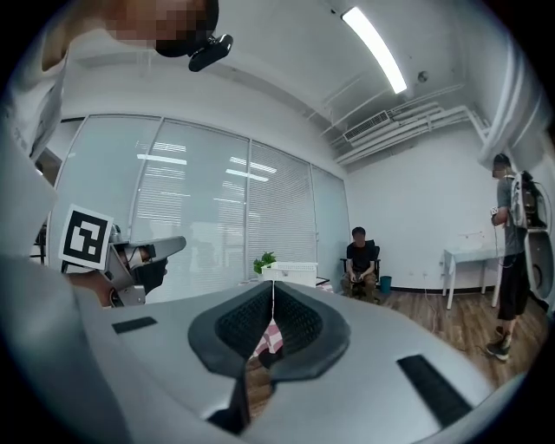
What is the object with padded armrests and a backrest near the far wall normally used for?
It is used for sitting on.
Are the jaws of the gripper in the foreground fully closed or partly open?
Partly open
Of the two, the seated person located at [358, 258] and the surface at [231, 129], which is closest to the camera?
surface at [231, 129]
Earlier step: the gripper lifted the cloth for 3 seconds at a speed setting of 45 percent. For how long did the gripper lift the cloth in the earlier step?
3 seconds
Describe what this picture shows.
A wide-angle view past a gripper's dark jaws shows a room with glass partitions, a wood-look floor, one person in a chair, another standing on the right, and a third close by at the upper left.
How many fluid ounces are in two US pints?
32 fluid ounces
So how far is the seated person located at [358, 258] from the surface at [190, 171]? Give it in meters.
2.48
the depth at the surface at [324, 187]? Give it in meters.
2.21
